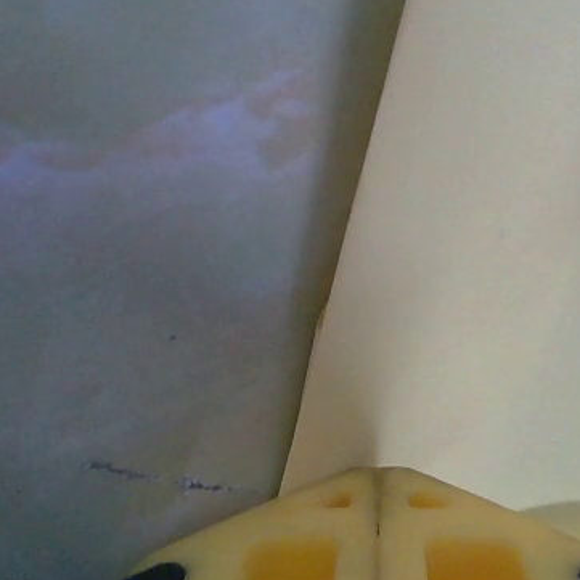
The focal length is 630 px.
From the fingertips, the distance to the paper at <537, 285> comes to 40 millimetres.
